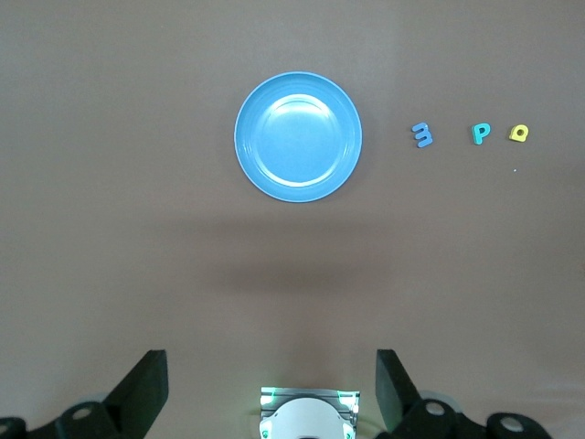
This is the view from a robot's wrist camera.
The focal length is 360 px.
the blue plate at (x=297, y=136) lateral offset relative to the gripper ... 1.3 cm to the right
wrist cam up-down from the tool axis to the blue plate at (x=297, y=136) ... 16.4 cm up
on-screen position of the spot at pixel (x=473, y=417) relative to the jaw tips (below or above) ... below
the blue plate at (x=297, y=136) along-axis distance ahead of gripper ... 41.6 cm
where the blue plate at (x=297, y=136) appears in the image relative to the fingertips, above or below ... above
